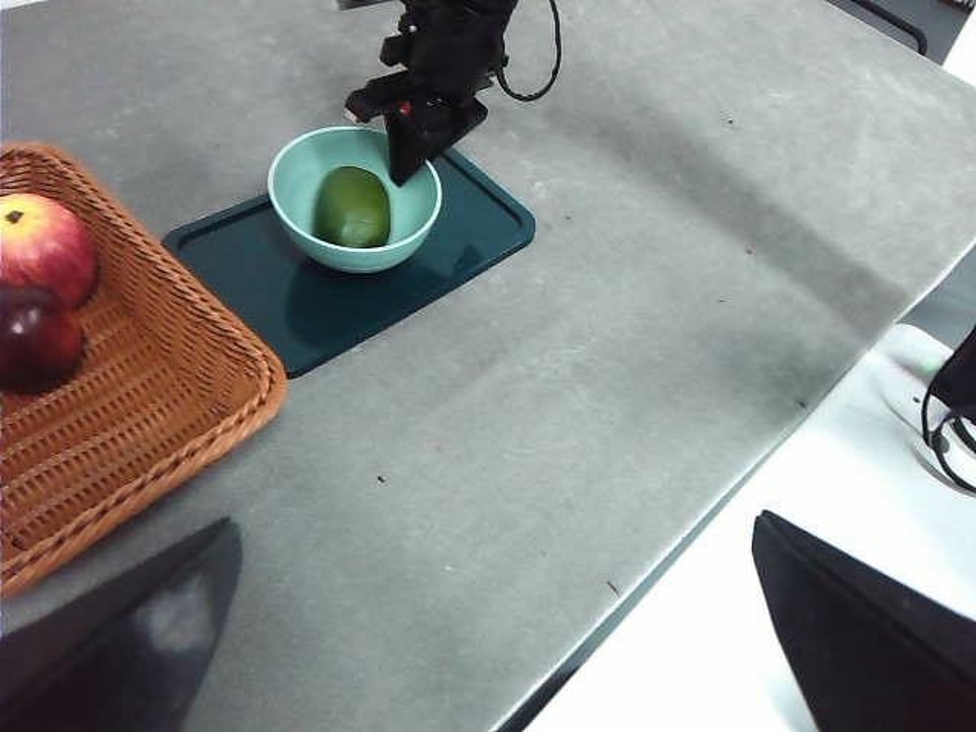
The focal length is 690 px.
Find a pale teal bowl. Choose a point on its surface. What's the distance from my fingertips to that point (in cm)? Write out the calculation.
Where the fingertips would meet: at (504, 532), depth: about 12.3 cm
Pale teal bowl: at (296, 174), depth: about 52.2 cm
Forward = object depth - fingertip depth = 52.2 - 12.3 = 39.9 cm
Right of the fingertips: about -15.3 cm
Down from the fingertips: about -17.4 cm
Distance = sqrt(forward^2 + right^2 + down^2) = sqrt(39.9^2 + (-15.3)^2 + (-17.4)^2) = 46.1 cm
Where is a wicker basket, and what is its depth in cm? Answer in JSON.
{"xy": [174, 382], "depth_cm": 44.8}
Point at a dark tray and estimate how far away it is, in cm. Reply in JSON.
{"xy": [310, 311], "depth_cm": 50.7}
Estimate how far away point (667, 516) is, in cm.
45.5
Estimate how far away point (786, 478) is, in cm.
48.7
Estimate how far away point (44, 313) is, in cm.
40.3
